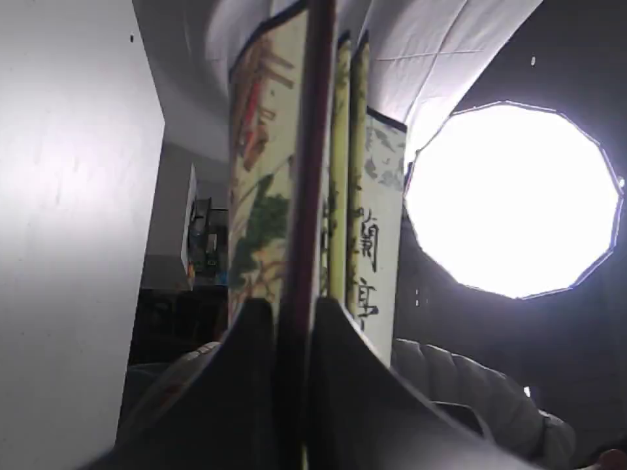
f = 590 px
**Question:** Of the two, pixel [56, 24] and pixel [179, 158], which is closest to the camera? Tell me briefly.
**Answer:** Pixel [56, 24] is the nearer one.

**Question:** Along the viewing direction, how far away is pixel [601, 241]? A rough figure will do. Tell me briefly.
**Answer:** The camera is 2.9m from pixel [601, 241].

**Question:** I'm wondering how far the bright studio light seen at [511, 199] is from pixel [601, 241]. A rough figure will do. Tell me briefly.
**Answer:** Straight line: 0.5m.

